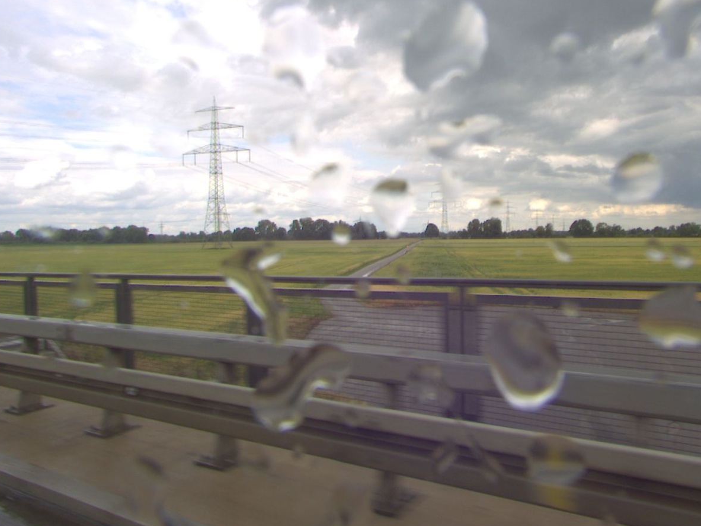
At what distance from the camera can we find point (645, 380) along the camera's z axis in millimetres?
23257

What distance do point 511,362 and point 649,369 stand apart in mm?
6046

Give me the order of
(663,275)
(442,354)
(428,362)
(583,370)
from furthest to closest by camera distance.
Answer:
(663,275) > (442,354) > (428,362) > (583,370)

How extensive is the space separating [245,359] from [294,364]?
7.12ft

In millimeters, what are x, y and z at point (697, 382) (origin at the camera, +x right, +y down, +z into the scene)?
(13934, 4627, 22293)

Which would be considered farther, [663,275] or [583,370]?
[663,275]

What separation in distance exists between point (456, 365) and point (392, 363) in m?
2.96

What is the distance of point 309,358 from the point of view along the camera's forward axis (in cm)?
2761

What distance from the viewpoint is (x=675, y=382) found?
2251 cm

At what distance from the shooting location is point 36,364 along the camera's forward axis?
4867 millimetres

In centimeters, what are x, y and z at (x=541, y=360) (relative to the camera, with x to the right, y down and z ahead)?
(922, 453, 2733)

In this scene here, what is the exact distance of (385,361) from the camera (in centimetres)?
2715

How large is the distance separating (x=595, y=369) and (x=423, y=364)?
7691mm

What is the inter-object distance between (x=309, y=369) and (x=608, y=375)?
42.3 ft

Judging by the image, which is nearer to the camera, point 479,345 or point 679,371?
point 479,345

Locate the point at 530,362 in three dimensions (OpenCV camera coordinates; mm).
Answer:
(8579, 4533, 27045)

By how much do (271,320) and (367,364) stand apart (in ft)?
71.3

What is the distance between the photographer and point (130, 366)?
636cm

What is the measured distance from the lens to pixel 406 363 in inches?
1056

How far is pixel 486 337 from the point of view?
3905 millimetres

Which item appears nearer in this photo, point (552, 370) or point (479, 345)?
point (479, 345)

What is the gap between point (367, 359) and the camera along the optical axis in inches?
1082

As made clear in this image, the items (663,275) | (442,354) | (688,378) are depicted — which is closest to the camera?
(688,378)
